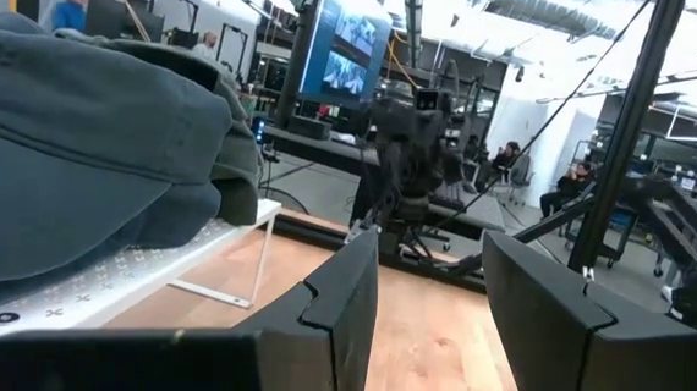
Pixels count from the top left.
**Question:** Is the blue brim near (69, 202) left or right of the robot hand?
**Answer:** left

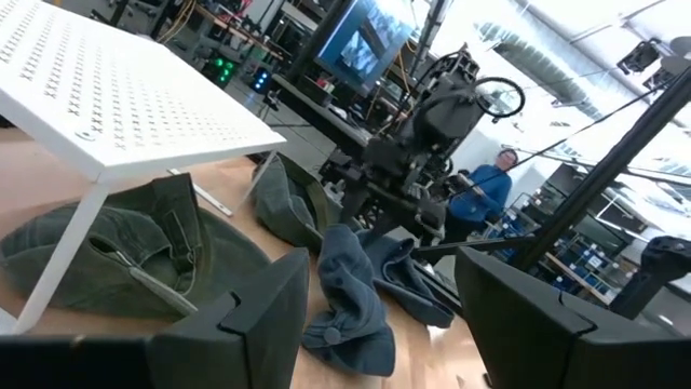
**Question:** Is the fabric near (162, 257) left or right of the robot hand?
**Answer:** left

